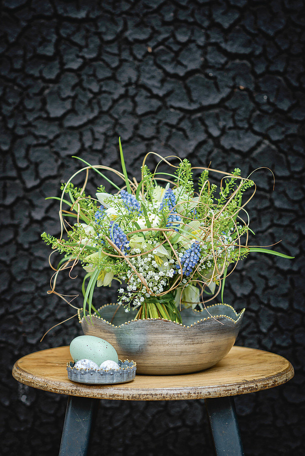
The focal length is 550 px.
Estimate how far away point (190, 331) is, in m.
0.676
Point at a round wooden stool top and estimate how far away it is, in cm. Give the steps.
Pixel: (161, 387)
Edge pixels: (14, 376), (293, 374)
Apparent size = √((293 - 14)² + (376 - 374)²) = 279 px
Real size ≈ 33.4 cm
Depth = focal length · real size / apparent size = 550 · 33.4 / 279 = 65.8 cm
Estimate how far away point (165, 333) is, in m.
0.670
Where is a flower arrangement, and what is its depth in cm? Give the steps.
Pixel: (155, 236)
Edge pixels: (45, 241), (286, 256)
Apparent size = √((286 - 45)² + (256 - 241)²) = 241 px
Real size ≈ 31.6 cm
Depth = focal length · real size / apparent size = 550 · 31.6 / 241 = 72.1 cm
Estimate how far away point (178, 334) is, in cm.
67.1
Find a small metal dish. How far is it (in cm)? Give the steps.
Pixel: (102, 374)
Edge pixels: (67, 375), (135, 371)
Apparent size = √((135 - 67)² + (375 - 371)²) = 68 px
Real size ≈ 7.8 cm
Depth = focal length · real size / apparent size = 550 · 7.8 / 68 = 63.1 cm
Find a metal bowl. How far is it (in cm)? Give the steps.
Pixel: (168, 338)
Edge pixels: (84, 333), (235, 339)
Apparent size = √((235 - 84)² + (339 - 333)²) = 151 px
Real size ≈ 18.7 cm
Depth = focal length · real size / apparent size = 550 · 18.7 / 151 = 68.1 cm
